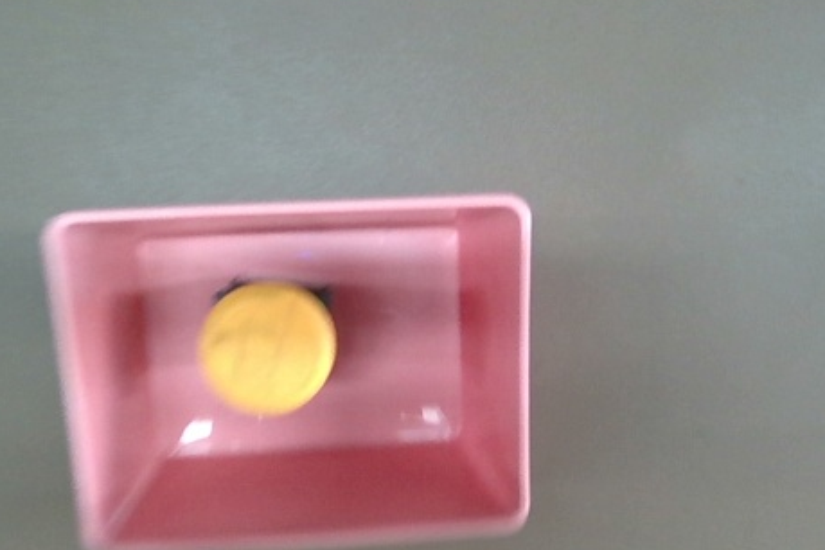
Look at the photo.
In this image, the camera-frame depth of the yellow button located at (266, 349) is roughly 20.7 cm.
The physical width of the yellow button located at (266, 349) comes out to 4.0 cm.
